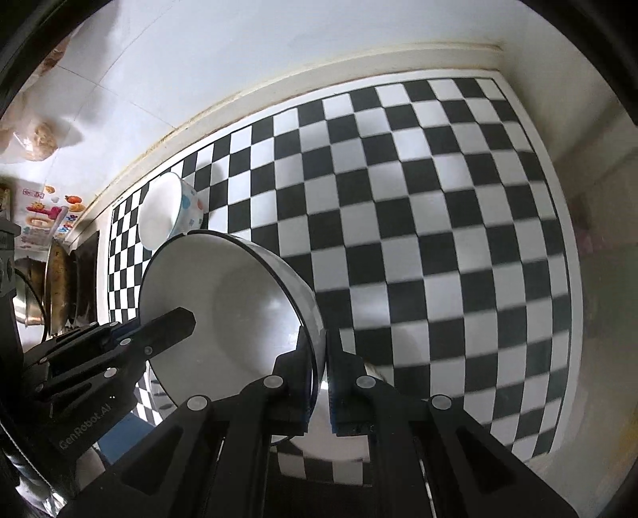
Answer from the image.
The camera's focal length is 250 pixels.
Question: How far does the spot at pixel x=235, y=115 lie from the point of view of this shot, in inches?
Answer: 12.7 in.

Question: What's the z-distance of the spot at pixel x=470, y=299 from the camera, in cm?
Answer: 20.6 cm.

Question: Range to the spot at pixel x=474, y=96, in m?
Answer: 0.205 m.

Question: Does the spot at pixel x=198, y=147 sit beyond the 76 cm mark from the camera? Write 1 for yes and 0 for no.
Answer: 0

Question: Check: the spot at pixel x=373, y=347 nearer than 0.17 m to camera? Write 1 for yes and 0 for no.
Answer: 0

